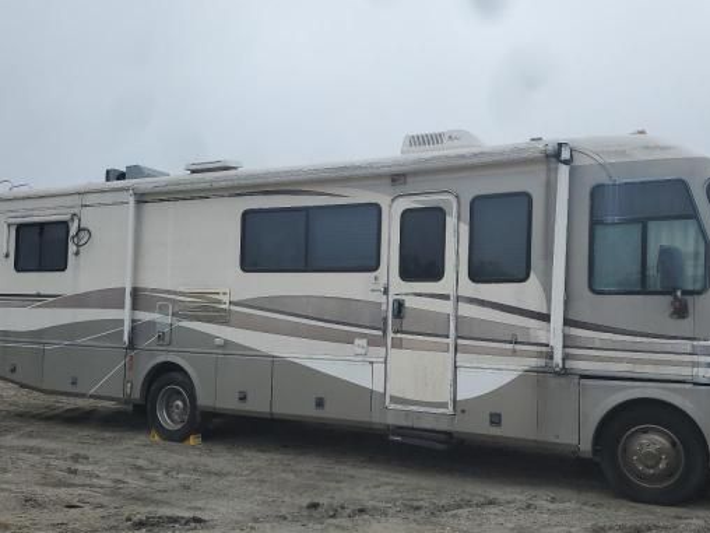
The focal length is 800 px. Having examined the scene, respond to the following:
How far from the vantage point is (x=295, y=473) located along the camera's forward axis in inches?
312

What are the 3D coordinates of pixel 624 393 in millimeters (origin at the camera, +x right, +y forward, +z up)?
(2300, 6695, -1087)

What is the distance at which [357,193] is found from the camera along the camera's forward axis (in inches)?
328

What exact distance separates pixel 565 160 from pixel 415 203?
158 centimetres

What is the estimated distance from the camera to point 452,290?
7.62 meters

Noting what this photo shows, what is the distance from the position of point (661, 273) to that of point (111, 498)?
5.03 metres

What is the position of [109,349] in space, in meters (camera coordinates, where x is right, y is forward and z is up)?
(-3.04, 10.01, -1.02)

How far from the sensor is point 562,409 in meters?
6.97

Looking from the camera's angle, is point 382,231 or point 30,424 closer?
point 382,231

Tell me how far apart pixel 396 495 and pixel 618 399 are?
2109 mm

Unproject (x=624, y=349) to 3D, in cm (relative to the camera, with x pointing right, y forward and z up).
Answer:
(231, 673, -71)

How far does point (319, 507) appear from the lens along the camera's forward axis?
21.6ft

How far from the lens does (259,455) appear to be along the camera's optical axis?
8848 millimetres

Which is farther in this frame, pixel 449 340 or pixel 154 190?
pixel 154 190

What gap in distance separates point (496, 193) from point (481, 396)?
1.91m

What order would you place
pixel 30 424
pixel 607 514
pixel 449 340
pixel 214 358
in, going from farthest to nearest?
pixel 30 424
pixel 214 358
pixel 449 340
pixel 607 514

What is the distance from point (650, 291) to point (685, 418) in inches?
43.4

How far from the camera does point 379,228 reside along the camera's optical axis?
8.13 meters

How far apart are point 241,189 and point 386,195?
1901 millimetres

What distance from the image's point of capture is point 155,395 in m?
9.71

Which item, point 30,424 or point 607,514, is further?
point 30,424

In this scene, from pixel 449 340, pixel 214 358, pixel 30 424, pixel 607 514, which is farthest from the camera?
pixel 30 424

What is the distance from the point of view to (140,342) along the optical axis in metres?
9.77
